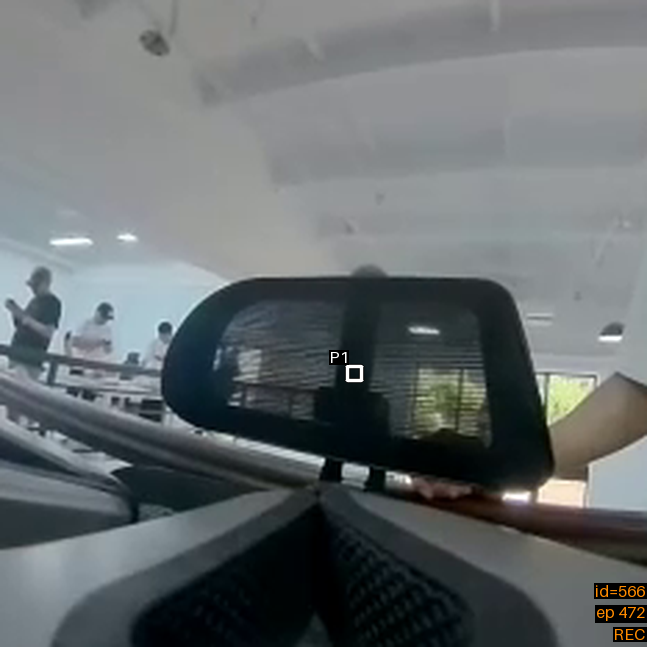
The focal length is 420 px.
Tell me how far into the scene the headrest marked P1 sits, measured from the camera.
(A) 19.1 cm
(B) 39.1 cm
B
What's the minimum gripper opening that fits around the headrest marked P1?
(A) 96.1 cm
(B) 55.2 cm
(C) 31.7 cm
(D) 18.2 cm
D
